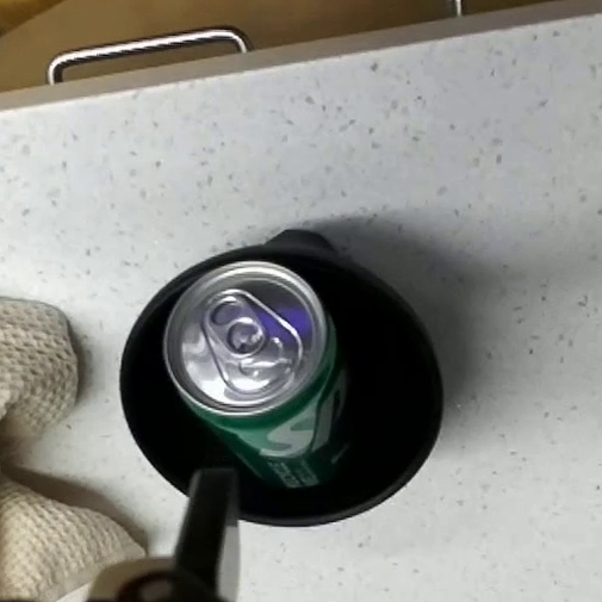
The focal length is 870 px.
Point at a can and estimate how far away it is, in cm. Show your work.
Pixel: (249, 337)
Edge pixels: (212, 430), (327, 315)
Size in pixels = √((327 - 212)² + (430 - 315)²) = 163 px
True size ≈ 5.5 cm
Depth = focal length · true size / size in pixels = 870 · 5.5 / 163 = 29.4 cm
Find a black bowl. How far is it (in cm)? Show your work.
Pixel: (392, 407)
Edge pixels: (134, 439), (426, 335)
Size in pixels = √((426 - 134)² + (439 - 335)²) = 310 px
True size ≈ 11.7 cm
Depth = focal length · true size / size in pixels = 870 · 11.7 / 310 = 32.8 cm
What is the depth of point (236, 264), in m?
0.284
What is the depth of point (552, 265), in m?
0.354
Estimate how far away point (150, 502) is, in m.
0.435
